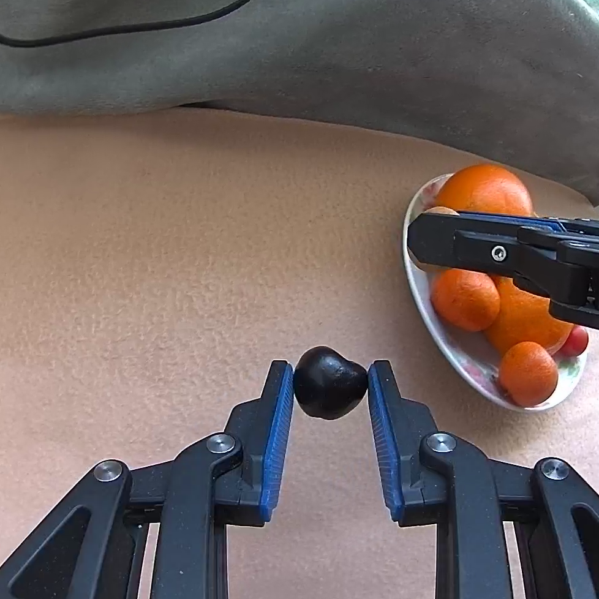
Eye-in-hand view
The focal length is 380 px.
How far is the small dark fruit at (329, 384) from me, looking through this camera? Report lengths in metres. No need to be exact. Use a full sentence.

Seen from the camera, the small dark fruit at (329, 384) lies at a depth of 0.11 m.

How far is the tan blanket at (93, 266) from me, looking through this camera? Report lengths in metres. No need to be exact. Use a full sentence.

Seen from the camera, the tan blanket at (93, 266) lies at a depth of 0.17 m.

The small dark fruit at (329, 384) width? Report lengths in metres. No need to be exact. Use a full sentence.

The small dark fruit at (329, 384) measures 0.02 m across.

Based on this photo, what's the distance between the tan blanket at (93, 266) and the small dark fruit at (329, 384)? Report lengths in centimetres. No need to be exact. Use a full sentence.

The vector from the tan blanket at (93, 266) to the small dark fruit at (329, 384) has a length of 14 cm.

